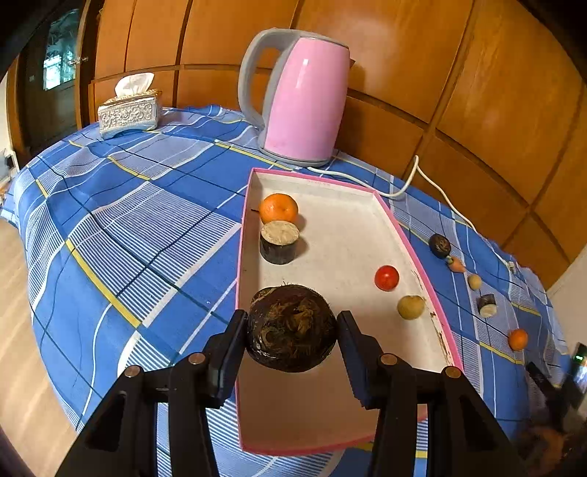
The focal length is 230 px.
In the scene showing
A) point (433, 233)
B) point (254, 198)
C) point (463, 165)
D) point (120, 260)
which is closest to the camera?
point (120, 260)

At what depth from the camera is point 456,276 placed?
11.55 inches

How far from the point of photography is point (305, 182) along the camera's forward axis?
301mm

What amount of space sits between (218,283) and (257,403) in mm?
105

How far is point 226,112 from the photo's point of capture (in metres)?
0.537

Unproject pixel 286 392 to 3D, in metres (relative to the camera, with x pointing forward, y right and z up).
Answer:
(0.138, -0.004, -0.097)

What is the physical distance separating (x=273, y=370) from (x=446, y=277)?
0.286 m

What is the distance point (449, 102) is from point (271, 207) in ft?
1.597

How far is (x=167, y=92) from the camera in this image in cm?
54.0

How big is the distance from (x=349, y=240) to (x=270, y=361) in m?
0.201

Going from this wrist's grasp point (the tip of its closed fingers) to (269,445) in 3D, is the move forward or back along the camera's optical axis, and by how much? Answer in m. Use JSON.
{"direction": "back", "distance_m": 0.027}

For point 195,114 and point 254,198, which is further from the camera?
point 195,114

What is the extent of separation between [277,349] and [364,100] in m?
0.541

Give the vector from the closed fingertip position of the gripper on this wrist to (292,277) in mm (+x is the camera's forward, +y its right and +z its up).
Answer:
(79, 2, 14)

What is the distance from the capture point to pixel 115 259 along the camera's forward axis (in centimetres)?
17.4

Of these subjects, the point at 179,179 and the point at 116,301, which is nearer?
the point at 116,301

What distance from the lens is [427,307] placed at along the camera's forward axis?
0.652 feet

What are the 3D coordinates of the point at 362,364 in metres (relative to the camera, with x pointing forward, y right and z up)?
(0.073, 0.026, -0.040)

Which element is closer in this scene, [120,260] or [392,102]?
[120,260]

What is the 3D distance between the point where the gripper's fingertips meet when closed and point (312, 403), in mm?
72

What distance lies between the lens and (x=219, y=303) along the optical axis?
17.4 centimetres

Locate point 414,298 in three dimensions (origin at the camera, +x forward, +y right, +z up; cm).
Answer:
(19.2, 11.9, -4.2)

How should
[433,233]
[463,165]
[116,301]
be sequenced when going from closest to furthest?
[116,301], [433,233], [463,165]

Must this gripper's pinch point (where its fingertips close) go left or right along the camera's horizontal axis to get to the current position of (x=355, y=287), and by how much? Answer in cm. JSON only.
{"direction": "right", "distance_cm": 6.4}

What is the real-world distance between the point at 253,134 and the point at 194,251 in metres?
0.351

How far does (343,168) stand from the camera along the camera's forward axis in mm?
419

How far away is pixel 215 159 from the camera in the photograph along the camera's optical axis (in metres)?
0.343
